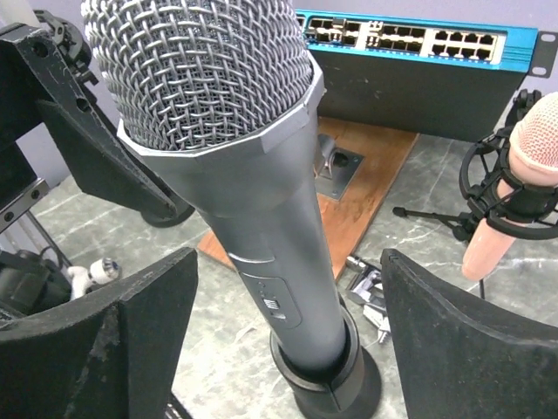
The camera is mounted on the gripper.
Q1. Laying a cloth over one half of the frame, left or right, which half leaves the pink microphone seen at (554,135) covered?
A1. right

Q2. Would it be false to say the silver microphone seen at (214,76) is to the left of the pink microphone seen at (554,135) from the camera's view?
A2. no

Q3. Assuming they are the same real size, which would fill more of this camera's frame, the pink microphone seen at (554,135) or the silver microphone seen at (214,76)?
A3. the silver microphone

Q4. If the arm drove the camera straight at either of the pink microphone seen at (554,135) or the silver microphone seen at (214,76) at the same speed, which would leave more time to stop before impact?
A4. the pink microphone

